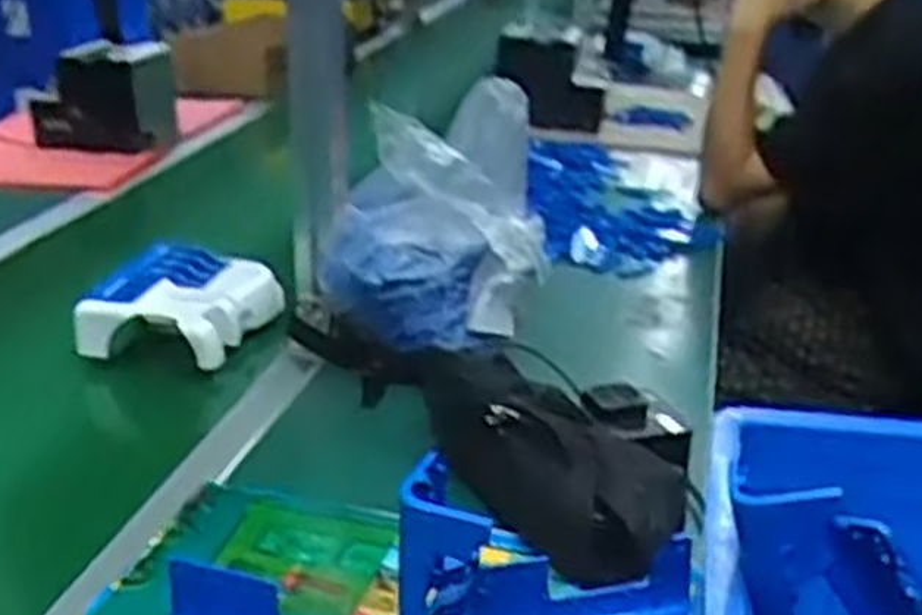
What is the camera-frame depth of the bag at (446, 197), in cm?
99.5
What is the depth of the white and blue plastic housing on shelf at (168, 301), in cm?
106.3
